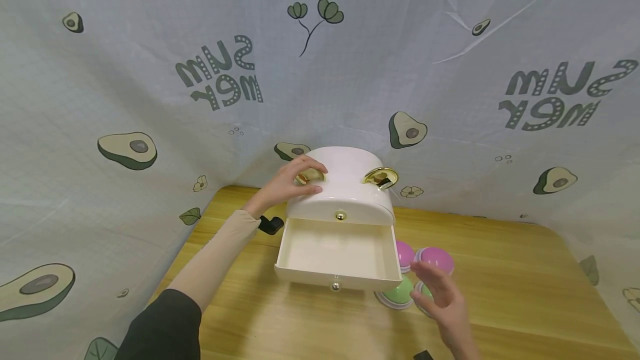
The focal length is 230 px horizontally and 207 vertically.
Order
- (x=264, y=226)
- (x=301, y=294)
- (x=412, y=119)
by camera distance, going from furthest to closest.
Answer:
1. (x=301, y=294)
2. (x=412, y=119)
3. (x=264, y=226)

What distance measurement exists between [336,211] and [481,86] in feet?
1.177

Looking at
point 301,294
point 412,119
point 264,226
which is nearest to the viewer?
point 264,226

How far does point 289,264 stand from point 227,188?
1.301ft

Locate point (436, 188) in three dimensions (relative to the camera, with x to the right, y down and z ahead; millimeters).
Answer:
(331, 25, 613)

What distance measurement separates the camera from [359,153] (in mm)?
534

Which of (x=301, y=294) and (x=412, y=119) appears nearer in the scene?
(x=412, y=119)

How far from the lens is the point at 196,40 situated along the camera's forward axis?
14.96 inches

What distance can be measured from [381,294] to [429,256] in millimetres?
156

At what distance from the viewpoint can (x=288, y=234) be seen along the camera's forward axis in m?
0.525

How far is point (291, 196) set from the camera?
0.413 metres

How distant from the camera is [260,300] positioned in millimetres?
519

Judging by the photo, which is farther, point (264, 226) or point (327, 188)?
point (327, 188)

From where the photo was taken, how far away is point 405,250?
1.879 ft

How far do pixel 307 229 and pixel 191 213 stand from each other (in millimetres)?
330

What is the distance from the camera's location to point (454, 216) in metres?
0.679

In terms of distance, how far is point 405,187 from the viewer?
2.075 feet

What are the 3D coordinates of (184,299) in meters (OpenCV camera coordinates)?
(-0.167, 0.176, 0.308)

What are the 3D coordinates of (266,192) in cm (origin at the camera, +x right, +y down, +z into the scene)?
(-7.7, 2.5, 40.5)

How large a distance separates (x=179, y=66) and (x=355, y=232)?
49.2 centimetres

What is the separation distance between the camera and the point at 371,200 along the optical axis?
449 millimetres

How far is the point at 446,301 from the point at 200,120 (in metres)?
0.582
